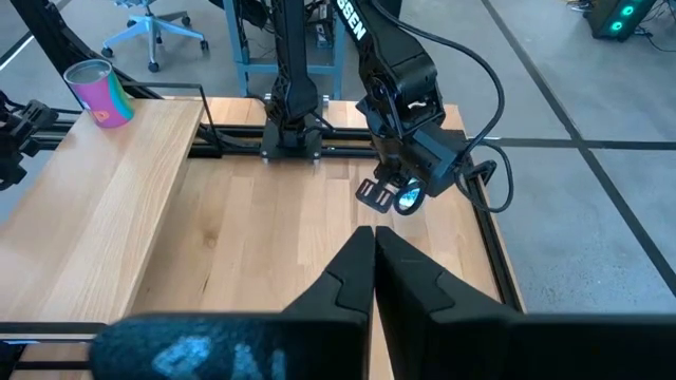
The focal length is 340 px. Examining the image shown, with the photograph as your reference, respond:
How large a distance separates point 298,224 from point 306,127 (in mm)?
217

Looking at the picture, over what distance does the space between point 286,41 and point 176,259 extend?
403 mm

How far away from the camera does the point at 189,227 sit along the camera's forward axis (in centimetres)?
62.2

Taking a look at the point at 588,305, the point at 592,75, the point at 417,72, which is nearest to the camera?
the point at 417,72

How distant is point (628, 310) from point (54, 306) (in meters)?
1.920

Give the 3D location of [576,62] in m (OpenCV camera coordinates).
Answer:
(1.875, -0.981, 2.661)

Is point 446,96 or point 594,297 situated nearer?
point 594,297

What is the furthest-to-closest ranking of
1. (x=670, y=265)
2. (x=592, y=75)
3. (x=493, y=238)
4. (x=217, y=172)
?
1. (x=592, y=75)
2. (x=670, y=265)
3. (x=217, y=172)
4. (x=493, y=238)

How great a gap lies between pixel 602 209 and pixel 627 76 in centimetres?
150.0

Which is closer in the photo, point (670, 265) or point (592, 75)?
point (670, 265)

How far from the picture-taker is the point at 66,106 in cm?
216.1

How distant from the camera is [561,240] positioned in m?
1.638

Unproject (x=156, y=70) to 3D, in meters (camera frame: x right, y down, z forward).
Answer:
(-1.230, -0.803, 2.323)

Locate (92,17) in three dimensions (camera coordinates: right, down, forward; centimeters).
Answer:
(-200.2, -139.5, 277.7)

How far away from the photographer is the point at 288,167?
72.1 centimetres

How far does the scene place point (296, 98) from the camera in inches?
24.28

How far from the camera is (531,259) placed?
156.8 cm

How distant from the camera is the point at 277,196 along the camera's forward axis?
26.48 inches

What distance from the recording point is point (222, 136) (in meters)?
0.719

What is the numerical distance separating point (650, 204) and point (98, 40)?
374.7 cm

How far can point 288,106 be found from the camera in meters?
0.619

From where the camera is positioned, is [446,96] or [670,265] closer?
[670,265]

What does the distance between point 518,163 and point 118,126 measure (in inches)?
77.41
